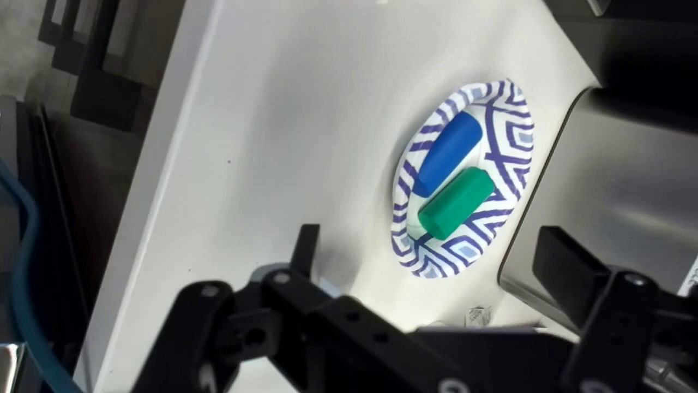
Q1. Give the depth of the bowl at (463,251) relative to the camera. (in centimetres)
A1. 35.6

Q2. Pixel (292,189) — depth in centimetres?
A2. 23.4

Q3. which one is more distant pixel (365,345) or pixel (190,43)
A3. pixel (190,43)

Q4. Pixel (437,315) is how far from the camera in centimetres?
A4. 40.8

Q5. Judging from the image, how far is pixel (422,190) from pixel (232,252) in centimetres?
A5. 14.6

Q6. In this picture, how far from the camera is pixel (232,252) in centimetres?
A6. 22.5

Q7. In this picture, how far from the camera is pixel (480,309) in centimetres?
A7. 46.8

